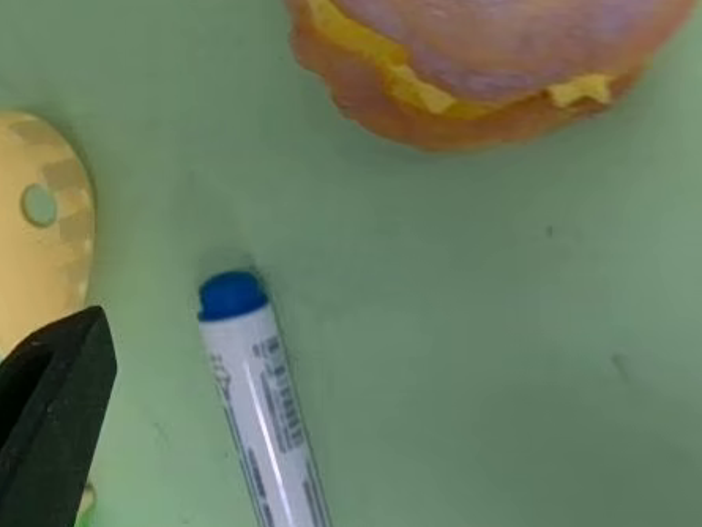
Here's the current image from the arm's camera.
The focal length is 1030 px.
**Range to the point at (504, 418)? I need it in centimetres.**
22.4 cm

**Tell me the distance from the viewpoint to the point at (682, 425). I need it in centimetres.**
21.3 cm

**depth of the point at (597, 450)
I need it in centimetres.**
22.0 cm

